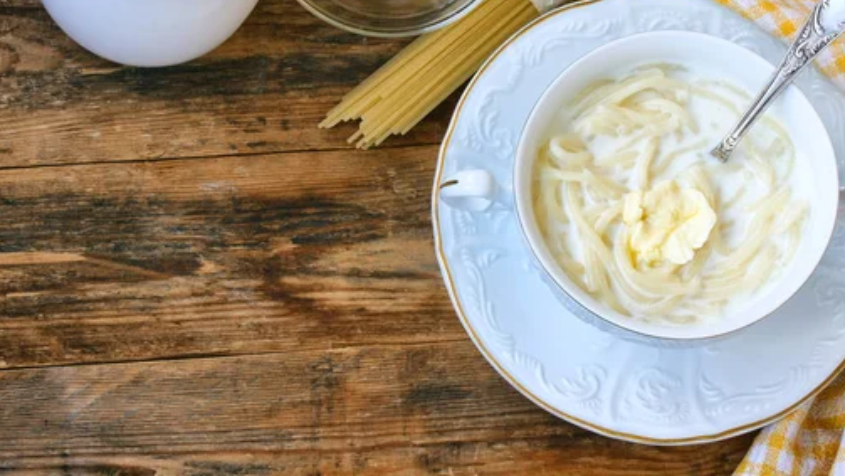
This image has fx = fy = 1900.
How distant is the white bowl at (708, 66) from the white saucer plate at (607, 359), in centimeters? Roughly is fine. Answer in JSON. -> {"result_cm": 12}
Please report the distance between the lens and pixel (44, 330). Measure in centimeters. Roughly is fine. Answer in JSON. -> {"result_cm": 76}
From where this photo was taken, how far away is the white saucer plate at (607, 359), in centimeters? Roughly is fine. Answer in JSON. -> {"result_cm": 73}
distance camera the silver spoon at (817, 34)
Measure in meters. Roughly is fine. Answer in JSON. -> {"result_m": 0.69}
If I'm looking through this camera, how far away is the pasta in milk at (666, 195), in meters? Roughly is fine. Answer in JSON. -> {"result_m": 0.71}
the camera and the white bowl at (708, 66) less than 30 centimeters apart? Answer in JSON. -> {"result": false}
